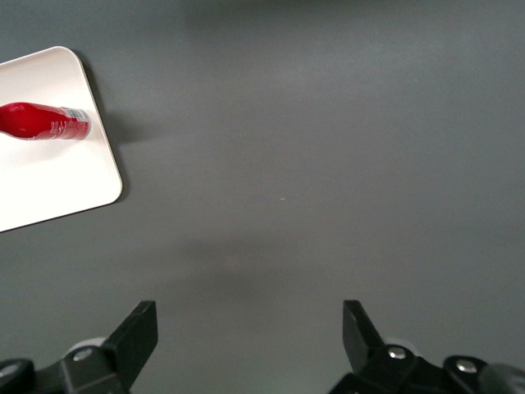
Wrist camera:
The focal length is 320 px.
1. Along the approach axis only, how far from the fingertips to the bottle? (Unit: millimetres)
277mm
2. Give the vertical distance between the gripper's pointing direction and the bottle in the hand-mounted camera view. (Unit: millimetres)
up 120mm
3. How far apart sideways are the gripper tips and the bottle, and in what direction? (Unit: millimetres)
left 310mm
